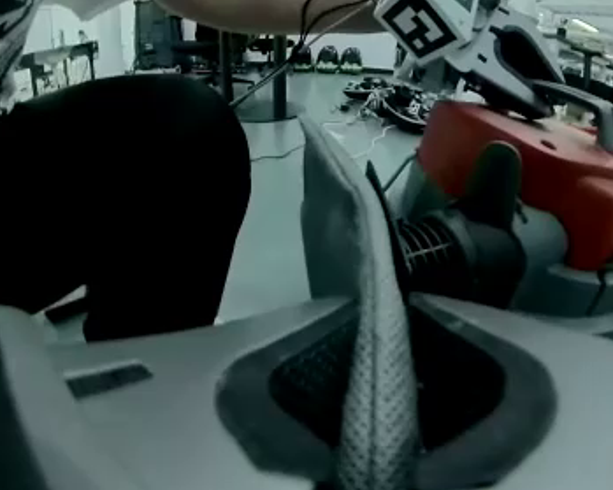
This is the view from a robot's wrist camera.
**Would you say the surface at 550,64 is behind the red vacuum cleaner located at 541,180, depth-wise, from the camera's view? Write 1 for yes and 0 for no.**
1

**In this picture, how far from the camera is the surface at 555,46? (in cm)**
84.9 cm from the camera.

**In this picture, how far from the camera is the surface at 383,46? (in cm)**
Roughly 343.9 cm.

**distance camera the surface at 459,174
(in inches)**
About 6.9 in from the camera.

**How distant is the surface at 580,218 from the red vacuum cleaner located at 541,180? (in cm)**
~4.2 cm

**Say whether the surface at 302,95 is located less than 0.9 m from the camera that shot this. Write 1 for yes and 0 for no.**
0

